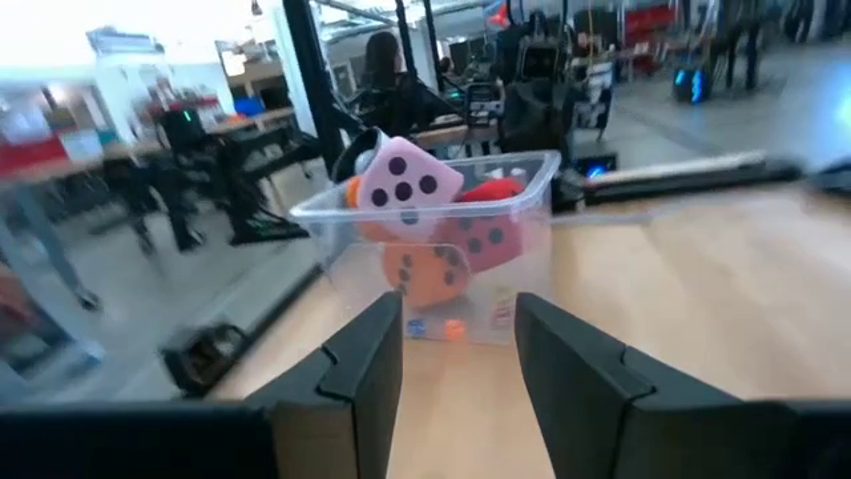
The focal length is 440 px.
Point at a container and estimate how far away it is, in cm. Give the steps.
Position in the image: (374, 265)
Edge pixels: (318, 247), (549, 247)
Span in pixels = 549 - 318 = 231 px
Real span ~ 20.5 cm
Depth = focal length * real span / span in pixels = 440 * 20.5 / 231 = 39.0 cm
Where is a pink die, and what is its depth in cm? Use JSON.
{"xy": [408, 181], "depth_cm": 39.7}
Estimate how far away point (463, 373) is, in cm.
38.6
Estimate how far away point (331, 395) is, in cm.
5.9
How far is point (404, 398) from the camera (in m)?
0.370
